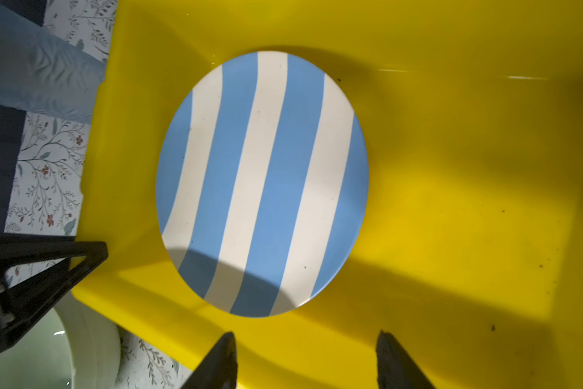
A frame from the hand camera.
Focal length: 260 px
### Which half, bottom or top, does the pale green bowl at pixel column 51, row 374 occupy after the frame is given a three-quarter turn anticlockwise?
top

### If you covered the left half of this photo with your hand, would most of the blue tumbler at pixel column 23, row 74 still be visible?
no

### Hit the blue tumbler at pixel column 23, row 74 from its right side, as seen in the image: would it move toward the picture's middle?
no

